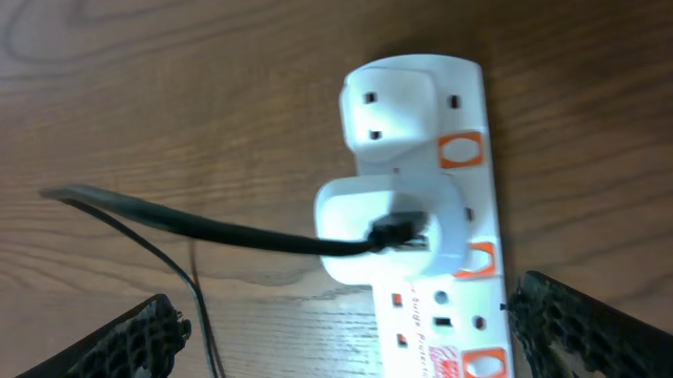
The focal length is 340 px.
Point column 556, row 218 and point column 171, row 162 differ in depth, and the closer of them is point column 556, row 218.
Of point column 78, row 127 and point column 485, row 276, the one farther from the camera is point column 78, row 127.
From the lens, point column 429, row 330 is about 17.7 cm away.
